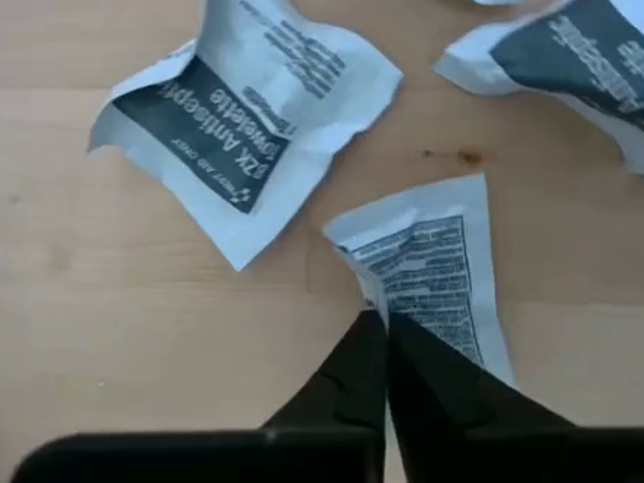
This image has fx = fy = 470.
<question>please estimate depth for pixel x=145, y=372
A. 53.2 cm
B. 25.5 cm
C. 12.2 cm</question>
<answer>C.</answer>
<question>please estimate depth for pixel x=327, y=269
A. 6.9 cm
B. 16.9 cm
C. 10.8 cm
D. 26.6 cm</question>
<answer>C.</answer>
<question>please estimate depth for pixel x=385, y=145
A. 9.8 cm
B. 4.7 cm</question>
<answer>A.</answer>
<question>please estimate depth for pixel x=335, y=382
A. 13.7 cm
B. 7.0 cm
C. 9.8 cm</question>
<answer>B.</answer>
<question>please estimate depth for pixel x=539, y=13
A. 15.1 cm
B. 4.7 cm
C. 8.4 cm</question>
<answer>C.</answer>
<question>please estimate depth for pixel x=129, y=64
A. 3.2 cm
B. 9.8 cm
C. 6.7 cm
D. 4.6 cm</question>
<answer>B.</answer>
